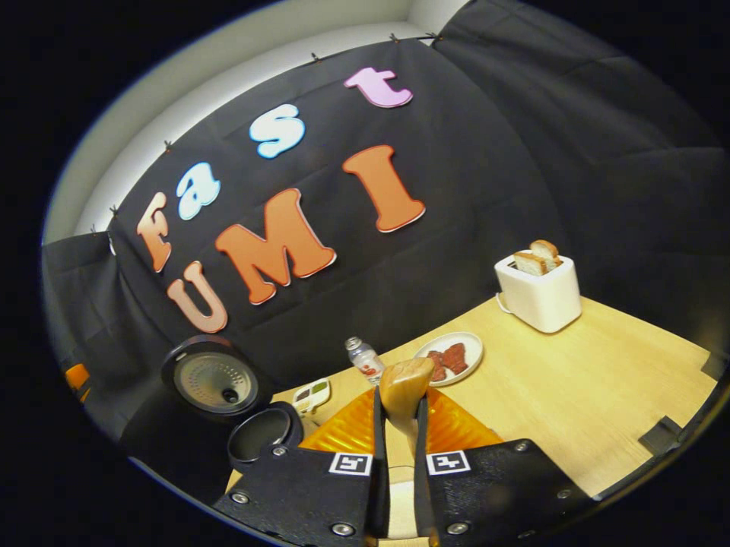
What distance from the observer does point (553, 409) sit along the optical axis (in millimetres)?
250

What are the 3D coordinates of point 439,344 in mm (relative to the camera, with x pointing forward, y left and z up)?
(651, -210, -234)

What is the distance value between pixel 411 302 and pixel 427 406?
712mm

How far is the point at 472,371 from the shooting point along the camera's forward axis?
485 millimetres

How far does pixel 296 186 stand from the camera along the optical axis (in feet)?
2.356

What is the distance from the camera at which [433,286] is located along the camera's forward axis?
781 millimetres

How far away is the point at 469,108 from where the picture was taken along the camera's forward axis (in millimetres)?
610

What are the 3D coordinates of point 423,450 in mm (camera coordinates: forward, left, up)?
(65, -19, -74)

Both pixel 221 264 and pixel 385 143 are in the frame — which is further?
pixel 221 264

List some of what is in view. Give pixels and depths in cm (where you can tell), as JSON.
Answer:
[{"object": "small bottle", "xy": [364, 358], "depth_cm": 55.5}, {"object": "white toaster", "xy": [539, 292], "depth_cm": 39.8}, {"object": "open rice cooker", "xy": [261, 433], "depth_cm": 42.7}, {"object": "wooden spoon", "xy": [403, 381], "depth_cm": 9.9}, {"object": "table", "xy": [593, 381]}]

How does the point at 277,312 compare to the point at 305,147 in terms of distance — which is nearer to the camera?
the point at 305,147

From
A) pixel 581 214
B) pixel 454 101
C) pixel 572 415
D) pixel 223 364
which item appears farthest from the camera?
pixel 454 101

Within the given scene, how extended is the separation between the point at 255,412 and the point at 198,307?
0.624 meters

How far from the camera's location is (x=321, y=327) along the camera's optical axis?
83.2 centimetres

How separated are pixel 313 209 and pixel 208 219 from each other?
0.422 m

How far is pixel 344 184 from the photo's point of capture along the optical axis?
28.13 inches

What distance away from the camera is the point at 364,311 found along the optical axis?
81.2 centimetres

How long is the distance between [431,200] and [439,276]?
0.929ft
